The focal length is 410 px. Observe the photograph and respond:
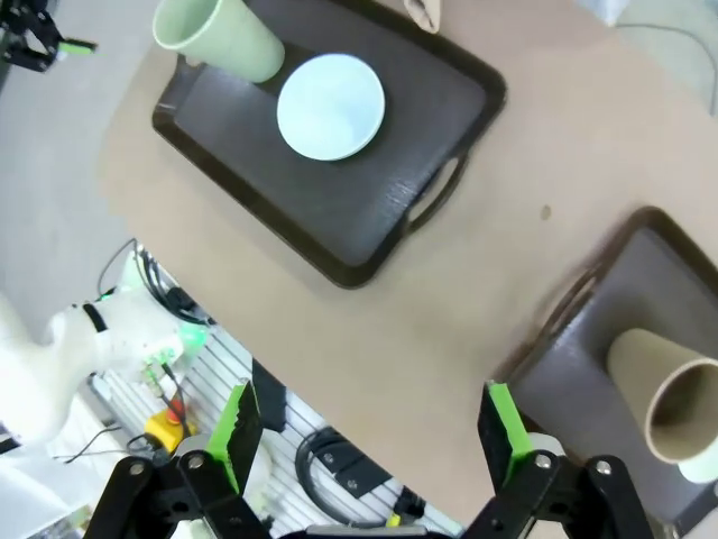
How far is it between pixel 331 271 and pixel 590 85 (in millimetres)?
358

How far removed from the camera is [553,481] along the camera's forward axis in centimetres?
8.6

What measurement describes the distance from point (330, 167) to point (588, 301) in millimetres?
320

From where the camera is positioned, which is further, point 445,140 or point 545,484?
point 445,140

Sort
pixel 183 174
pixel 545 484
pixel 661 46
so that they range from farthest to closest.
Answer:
pixel 183 174, pixel 661 46, pixel 545 484

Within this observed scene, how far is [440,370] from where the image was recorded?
44.5cm

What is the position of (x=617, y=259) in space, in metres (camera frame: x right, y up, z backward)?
(0.274, 0.020, -0.374)

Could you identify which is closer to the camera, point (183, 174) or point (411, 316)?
point (411, 316)

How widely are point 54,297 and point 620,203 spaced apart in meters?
2.586

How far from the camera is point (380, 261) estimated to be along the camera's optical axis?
430mm

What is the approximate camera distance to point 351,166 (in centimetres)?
44.1

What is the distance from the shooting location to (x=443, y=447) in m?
0.454

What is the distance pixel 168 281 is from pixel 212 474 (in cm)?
66.9

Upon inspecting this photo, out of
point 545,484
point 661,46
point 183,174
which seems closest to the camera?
point 545,484

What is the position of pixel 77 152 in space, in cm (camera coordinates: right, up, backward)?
(-151.1, 67.6, -173.9)

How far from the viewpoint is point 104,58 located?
163.5cm

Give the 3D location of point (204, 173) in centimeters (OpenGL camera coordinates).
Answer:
(-19.2, 12.9, -46.6)

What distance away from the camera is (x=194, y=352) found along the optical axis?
0.705m

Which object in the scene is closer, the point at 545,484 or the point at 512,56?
the point at 545,484

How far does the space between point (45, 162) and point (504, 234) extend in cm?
257.4

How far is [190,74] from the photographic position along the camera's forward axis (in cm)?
48.3

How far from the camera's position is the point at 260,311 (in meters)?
0.500

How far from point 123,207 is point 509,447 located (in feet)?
2.058
